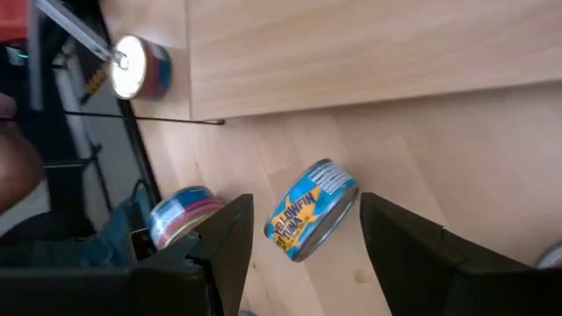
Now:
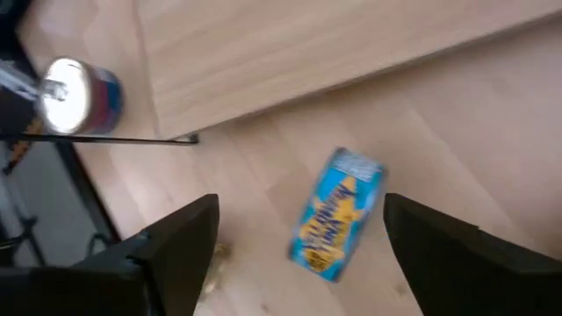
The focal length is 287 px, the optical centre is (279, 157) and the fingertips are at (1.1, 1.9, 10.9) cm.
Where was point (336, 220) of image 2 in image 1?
[297, 218]
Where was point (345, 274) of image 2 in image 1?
[306, 258]
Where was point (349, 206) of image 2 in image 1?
[309, 210]
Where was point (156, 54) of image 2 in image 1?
[197, 48]
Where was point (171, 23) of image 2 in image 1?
[212, 24]
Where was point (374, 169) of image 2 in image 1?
[339, 184]
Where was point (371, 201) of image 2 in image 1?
[327, 209]
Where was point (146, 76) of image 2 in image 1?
[188, 62]
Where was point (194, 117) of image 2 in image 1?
[220, 107]
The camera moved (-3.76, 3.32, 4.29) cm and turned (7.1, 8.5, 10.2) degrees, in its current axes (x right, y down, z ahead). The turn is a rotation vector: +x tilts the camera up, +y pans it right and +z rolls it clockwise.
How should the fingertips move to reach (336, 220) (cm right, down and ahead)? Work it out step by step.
Same point in image 1: (297, 218)
Lens distortion: small
Corrected for the turn = (297, 218) rotated by (-7.1, -8.5, -10.2) degrees = (269, 256)
Disparity in x = 269 - 336 = -67 px
Pixels from centre = 269 - 279 = -10 px
Depth = (focal length * move right - pixels from centre * move ahead) / disparity = (287 * (-3.76) - (-10) * 4.29) / (-67) = (-1079.12 - (-42.9)) / (-67) = -1036.22 / (-67) = 15.5 cm
Right of the camera = (x - centre x) * depth / focal length = (336 - 279) * 15.5 / 287 = 3.1 cm
Down from the camera = (y - centre y) * depth / focal length = (220 - 157) * 15.5 / 287 = 3.4 cm
Offset = (right, down, depth) - fingertips = (3.1, 3.4, 15.5) - (1.1, 1.9, 10.9) = (2.0, 1.5, 4.6) cm
Is that point where the fingertips would close? no
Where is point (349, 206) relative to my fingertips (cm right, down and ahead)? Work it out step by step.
Same point in image 1: (309, 210)
Lens distortion: small
Corrected for the turn = (309, 210) rotated by (-7.1, -8.5, -10.2) degrees = (279, 245)
Disparity in x = 279 - 349 = -70 px
Pixels from centre = 279 - 279 = 0 px
Depth = (focal length * move right - pixels from centre * move ahead) / disparity = (287 * (-3.76) - 0 * 4.29) / (-70) = (-1079.12 - 0) / (-70) = -1079.12 / (-70) = 15.4 cm
Right of the camera = (x - centre x) * depth / focal length = (349 - 279) * 15.4 / 287 = 3.8 cm
Down from the camera = (y - centre y) * depth / focal length = (206 - 157) * 15.4 / 287 = 2.6 cm
Offset = (right, down, depth) - fingertips = (3.8, 2.6, 15.4) - (1.1, 1.9, 10.9) = (2.7, 0.7, 4.5) cm
Is that point where the fingertips would close? no
